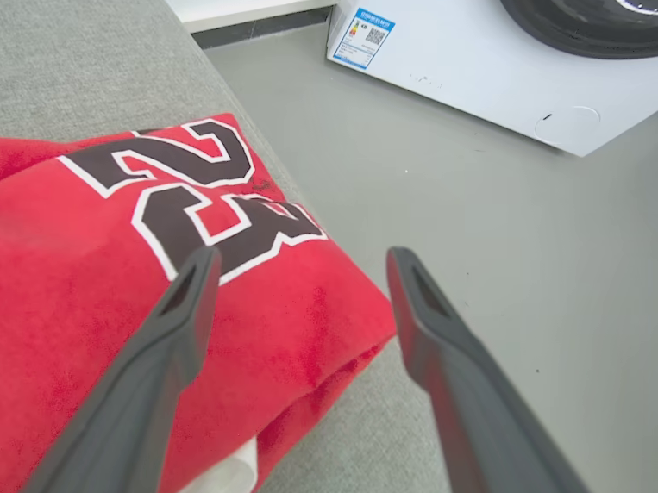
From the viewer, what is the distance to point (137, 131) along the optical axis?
200mm

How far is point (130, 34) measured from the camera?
231 mm

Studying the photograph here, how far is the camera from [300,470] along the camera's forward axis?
16.6 cm

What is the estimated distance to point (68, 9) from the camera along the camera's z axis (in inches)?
8.65

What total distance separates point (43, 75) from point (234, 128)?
0.096 m

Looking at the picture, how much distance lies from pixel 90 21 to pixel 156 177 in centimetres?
13.6

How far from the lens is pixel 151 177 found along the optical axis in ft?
0.521

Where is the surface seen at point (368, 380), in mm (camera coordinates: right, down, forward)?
(17, 59, 191)

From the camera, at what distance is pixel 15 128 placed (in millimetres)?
174

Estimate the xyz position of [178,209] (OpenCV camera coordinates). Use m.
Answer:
(-0.055, -0.014, 0.148)

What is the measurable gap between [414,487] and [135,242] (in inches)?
5.79

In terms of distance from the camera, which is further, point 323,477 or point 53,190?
point 323,477

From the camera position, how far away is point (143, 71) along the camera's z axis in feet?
0.729

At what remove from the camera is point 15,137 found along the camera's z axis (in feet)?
0.564

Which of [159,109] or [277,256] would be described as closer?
[277,256]

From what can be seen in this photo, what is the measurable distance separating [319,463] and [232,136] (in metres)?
0.160

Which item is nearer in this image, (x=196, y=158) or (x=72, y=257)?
(x=72, y=257)
